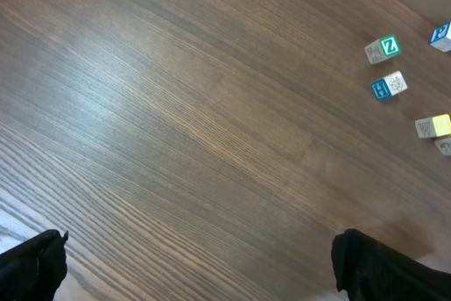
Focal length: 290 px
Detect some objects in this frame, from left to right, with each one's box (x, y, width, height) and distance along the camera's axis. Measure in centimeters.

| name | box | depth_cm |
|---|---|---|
| wooden alphabet block | [365, 35, 36, 29] | 42.6 |
| wooden alphabet block | [371, 71, 36, 30] | 42.2 |

